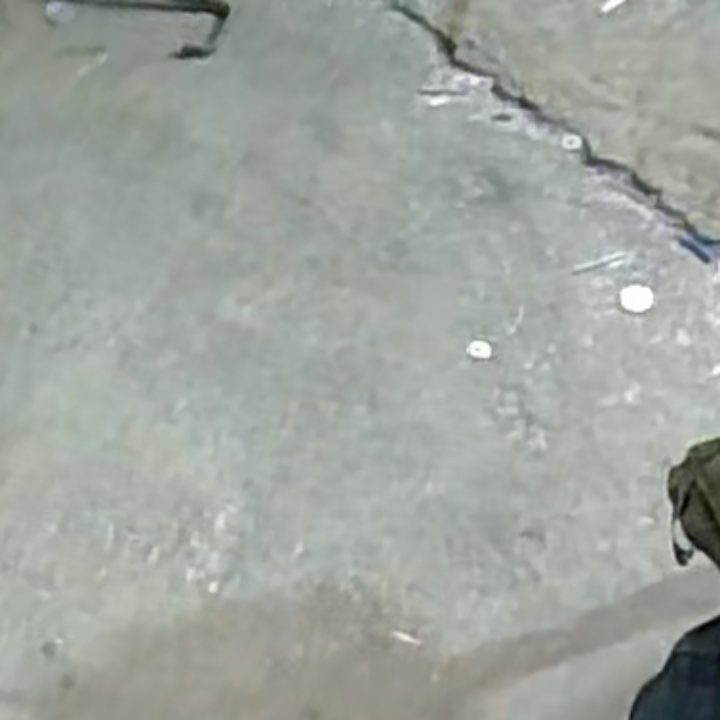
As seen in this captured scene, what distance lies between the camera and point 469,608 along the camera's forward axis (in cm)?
104.0

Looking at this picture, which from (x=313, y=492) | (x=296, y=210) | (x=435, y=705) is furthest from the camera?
(x=296, y=210)

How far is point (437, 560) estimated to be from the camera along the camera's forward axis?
1.07m

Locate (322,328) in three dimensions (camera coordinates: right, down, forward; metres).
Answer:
(-0.033, -0.027, 1.196)

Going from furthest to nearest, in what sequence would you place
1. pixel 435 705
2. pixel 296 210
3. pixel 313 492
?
1. pixel 296 210
2. pixel 313 492
3. pixel 435 705

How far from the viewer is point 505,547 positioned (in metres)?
1.08

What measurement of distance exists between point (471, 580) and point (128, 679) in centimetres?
27.3

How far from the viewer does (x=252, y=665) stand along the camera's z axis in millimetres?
1006

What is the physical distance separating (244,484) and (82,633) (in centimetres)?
18.0

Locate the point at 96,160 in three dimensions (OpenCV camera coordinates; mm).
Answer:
(-247, -186, 1271)

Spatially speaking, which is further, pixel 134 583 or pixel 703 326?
pixel 703 326

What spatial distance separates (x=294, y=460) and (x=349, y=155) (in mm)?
345

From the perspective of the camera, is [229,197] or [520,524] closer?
[520,524]

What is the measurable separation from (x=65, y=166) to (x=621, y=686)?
66.0cm

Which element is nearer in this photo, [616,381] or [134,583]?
[134,583]

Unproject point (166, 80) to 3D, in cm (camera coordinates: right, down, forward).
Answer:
(-19.8, -28.5, 139.4)

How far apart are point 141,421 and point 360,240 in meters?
0.27

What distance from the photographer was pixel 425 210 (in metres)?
1.28

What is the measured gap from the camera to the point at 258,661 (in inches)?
39.72

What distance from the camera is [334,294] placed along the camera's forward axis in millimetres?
1228

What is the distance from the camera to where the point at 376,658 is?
3.331ft

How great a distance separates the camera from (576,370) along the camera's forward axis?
1169 millimetres

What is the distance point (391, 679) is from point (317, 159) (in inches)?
20.64
